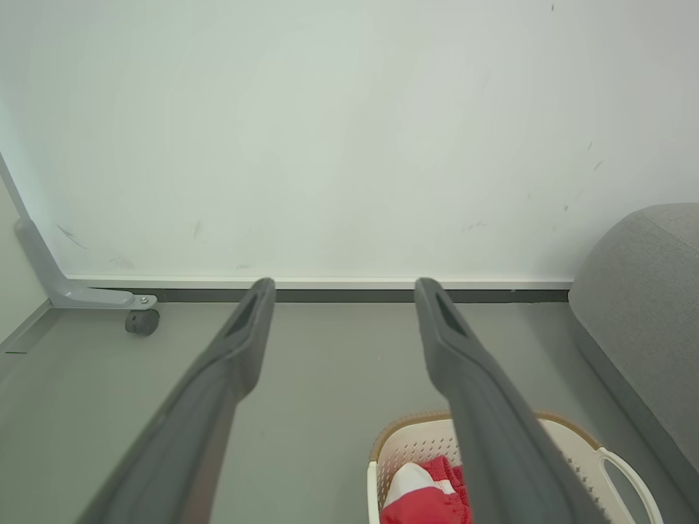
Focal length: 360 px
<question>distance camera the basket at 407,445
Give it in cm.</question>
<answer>Approximately 46.5 cm</answer>
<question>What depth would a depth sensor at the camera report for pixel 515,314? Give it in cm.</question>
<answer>Approximately 83.4 cm</answer>
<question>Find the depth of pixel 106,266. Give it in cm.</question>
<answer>Approximately 73.5 cm</answer>
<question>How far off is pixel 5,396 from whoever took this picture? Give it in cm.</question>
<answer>Approximately 56.7 cm</answer>
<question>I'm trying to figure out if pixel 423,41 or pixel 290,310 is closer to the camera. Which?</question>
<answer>Pixel 423,41</answer>
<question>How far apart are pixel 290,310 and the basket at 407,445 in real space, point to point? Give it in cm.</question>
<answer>Approximately 42.0 cm</answer>
